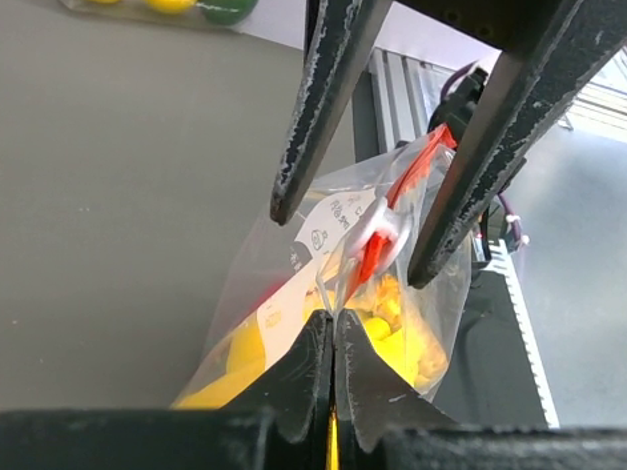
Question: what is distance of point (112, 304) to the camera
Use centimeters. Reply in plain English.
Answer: The depth of point (112, 304) is 38.0 cm.

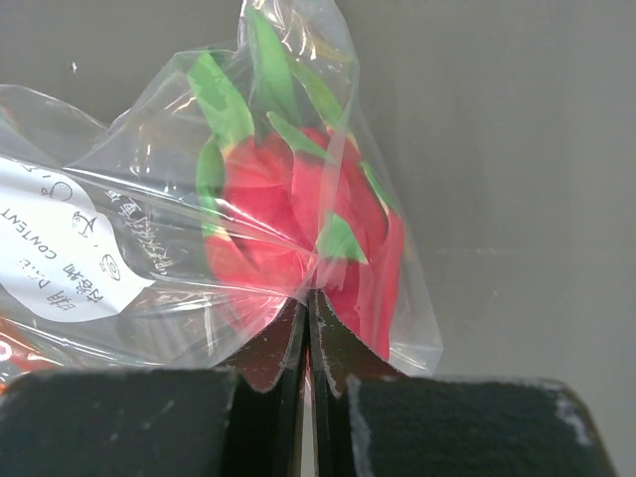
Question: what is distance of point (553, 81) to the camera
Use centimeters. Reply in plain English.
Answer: The depth of point (553, 81) is 21.6 cm.

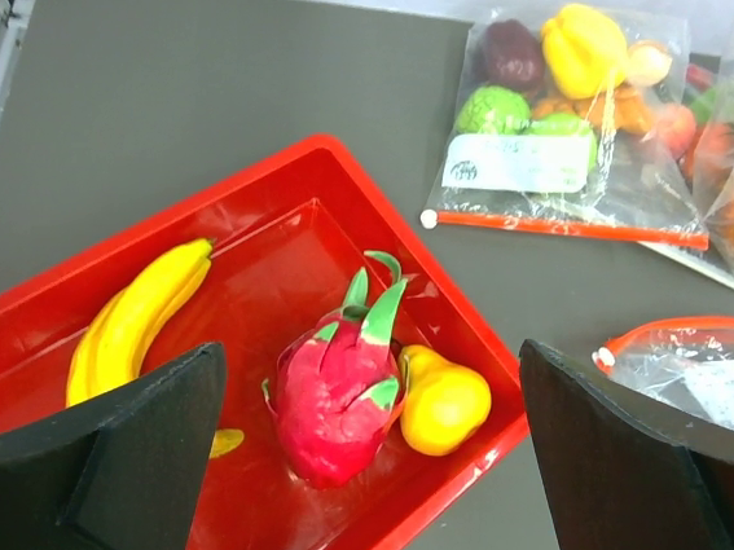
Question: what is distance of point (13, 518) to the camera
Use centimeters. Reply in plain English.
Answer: The depth of point (13, 518) is 6.2 cm.

